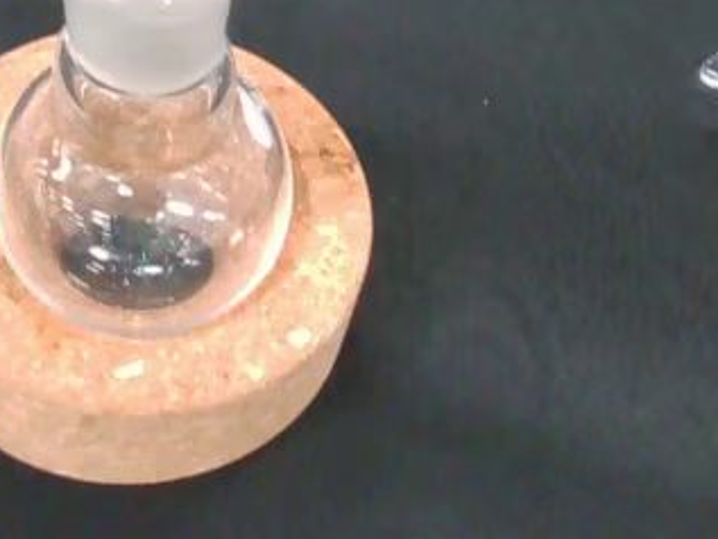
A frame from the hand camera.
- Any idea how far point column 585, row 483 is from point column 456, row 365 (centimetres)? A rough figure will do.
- 3 centimetres.
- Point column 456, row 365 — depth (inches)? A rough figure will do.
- 10 inches.
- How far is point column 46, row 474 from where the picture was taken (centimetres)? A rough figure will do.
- 24 centimetres.
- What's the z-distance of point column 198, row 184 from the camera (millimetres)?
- 217 millimetres.
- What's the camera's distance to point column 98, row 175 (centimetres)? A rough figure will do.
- 21 centimetres.
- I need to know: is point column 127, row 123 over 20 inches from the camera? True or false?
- False.
